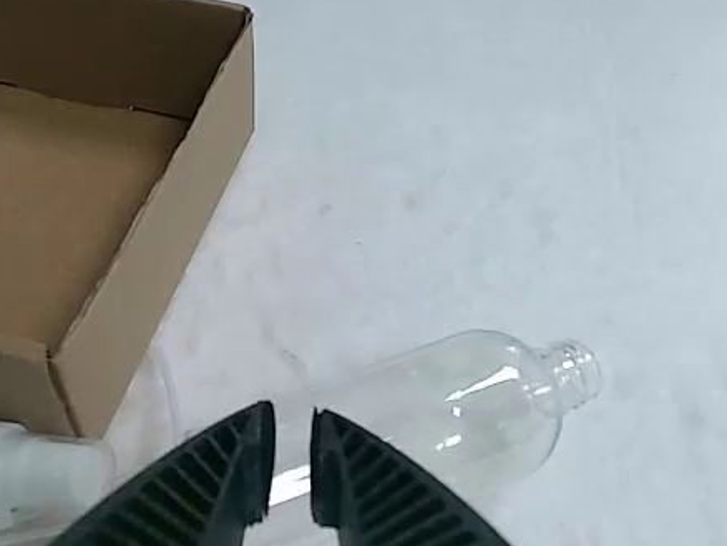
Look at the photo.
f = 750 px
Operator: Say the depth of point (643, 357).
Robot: 25.0 centimeters
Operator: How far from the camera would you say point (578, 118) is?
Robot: 32.9 centimeters
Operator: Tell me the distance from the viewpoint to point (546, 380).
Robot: 23.7 centimeters
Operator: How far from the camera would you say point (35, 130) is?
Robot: 29.0 centimeters
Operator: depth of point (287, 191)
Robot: 28.3 centimeters
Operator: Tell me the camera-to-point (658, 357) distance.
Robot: 25.1 centimeters
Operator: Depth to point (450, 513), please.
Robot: 10.3 centimeters
